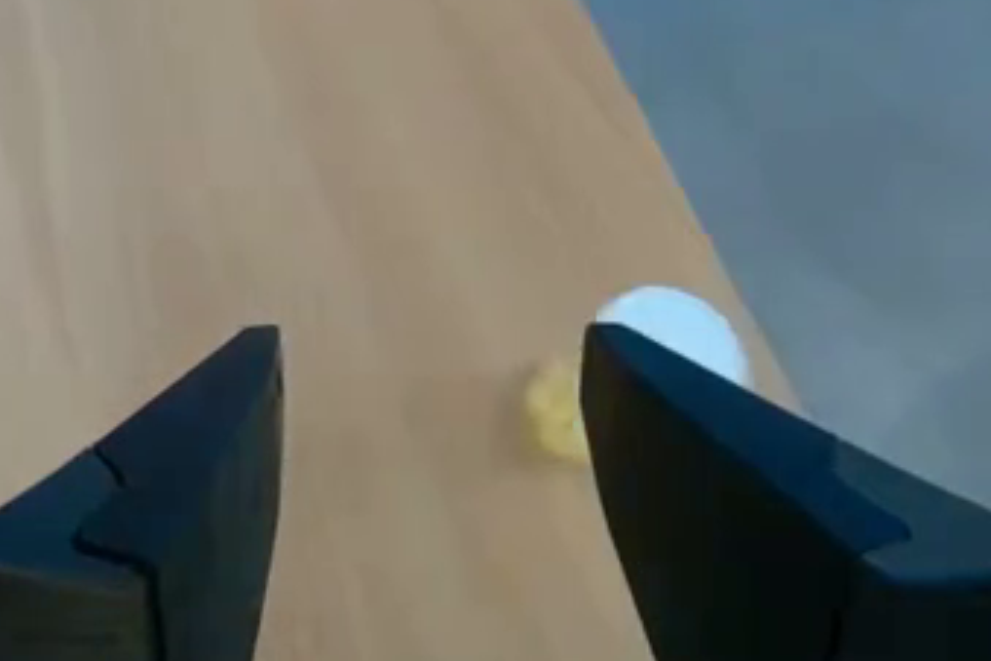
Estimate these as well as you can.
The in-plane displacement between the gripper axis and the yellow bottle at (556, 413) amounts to three centimetres right and six centimetres down.
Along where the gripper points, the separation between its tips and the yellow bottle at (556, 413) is eight centimetres.
